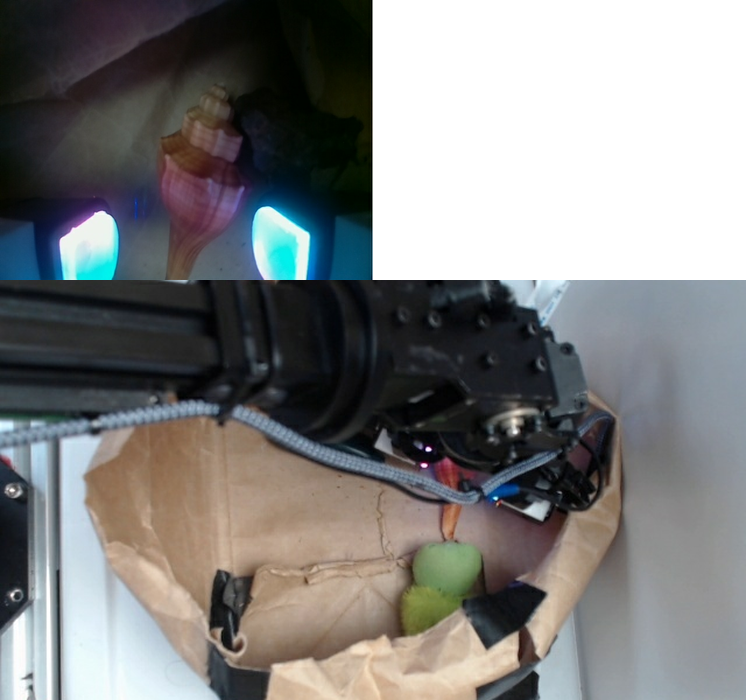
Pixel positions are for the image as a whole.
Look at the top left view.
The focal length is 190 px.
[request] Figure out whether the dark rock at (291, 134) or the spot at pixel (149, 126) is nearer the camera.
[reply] the dark rock at (291, 134)
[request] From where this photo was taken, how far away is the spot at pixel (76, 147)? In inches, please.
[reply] 3.3 inches
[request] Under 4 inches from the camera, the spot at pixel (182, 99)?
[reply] yes
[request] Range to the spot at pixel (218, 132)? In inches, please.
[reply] 2.3 inches
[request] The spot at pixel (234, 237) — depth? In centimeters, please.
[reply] 7.9 centimeters
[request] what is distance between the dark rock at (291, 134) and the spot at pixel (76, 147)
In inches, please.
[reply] 3.3 inches
